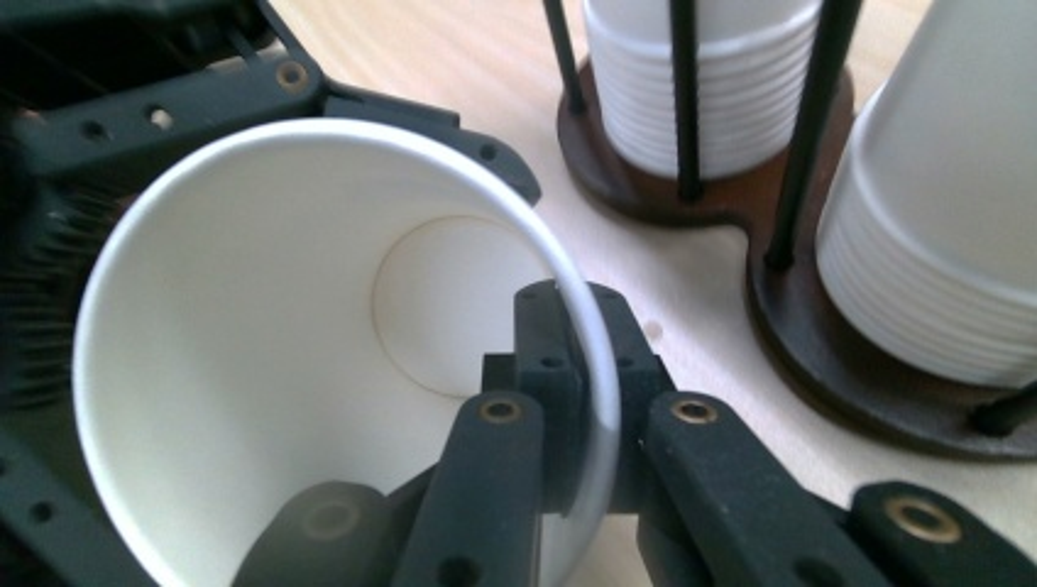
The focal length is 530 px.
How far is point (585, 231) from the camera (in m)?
0.203
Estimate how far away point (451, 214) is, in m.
0.122
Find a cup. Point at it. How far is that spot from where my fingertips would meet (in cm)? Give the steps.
Where the fingertips would meet: at (559, 324), depth ≈ 11.2 cm
Cup: at (319, 262), depth ≈ 11.5 cm
Forward = object depth − fingertip depth = 11.5 − 11.2 = 0.3 cm
Right of the fingertips ≈ -5.2 cm
Down from the fingertips ≈ -1.3 cm
Distance = √(forward² + right² + down²) = √(0.3² + (-5.2)² + (-1.3)²) = 5.4 cm
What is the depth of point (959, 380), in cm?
13.5
